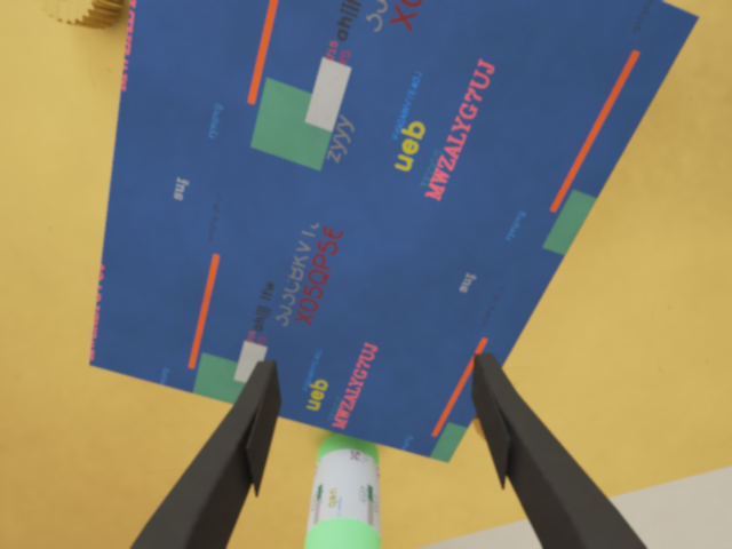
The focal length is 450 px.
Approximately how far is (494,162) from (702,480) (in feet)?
5.230

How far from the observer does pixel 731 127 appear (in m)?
0.223

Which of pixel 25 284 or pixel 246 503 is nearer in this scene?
pixel 25 284

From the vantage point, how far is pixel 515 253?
0.732 feet

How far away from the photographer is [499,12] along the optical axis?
0.596 feet

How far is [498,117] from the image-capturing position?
19.8cm

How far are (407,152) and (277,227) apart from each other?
72 millimetres

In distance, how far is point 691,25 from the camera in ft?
0.600

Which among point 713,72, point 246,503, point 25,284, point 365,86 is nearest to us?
point 365,86

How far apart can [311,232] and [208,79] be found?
0.263 ft

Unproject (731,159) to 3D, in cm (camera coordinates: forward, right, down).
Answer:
(23.0, 18.7, -5.9)

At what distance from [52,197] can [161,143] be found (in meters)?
0.087

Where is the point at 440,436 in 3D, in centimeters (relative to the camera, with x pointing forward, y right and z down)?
(27.1, 4.5, 9.8)

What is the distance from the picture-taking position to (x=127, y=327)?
0.243m

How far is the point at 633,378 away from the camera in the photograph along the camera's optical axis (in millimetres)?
284

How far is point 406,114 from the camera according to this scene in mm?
198

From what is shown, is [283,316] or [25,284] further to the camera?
[25,284]

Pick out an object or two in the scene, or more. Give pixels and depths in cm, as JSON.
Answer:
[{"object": "box", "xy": [359, 192], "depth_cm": 21.2}, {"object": "bottle", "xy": [345, 496], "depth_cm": 25.8}]
